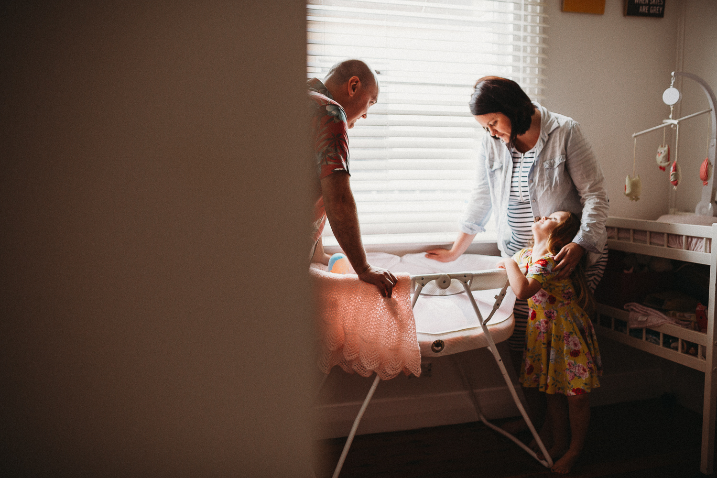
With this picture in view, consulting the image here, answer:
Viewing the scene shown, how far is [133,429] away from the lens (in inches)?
12.8

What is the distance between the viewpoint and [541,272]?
4.47 feet

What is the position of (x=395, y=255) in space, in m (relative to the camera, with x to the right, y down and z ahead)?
(0.17, 0.07, 1.86)

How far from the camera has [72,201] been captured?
1.00ft

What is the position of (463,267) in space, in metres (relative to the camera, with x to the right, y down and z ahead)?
(0.46, 0.13, 1.78)

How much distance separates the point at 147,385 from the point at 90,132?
199mm

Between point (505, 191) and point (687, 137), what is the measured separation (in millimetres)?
1250

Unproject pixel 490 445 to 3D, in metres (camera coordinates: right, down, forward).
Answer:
(0.55, 0.86, 1.69)

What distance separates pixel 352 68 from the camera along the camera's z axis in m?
1.30

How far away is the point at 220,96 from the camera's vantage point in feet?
1.04

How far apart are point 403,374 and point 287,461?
1.57 m

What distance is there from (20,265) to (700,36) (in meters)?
2.89

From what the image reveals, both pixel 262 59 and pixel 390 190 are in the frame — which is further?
pixel 390 190

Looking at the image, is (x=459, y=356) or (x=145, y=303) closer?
(x=145, y=303)

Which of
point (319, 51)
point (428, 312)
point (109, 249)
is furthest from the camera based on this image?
point (319, 51)

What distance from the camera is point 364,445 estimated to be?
171cm

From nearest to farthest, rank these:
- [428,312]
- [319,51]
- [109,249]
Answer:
[109,249]
[428,312]
[319,51]

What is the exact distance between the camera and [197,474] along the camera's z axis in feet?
1.10

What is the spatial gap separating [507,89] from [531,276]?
2.35ft

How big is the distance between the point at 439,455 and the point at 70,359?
1.63 meters

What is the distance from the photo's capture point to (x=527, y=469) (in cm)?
152

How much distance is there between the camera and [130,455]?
33cm

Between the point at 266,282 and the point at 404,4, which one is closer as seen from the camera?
the point at 266,282
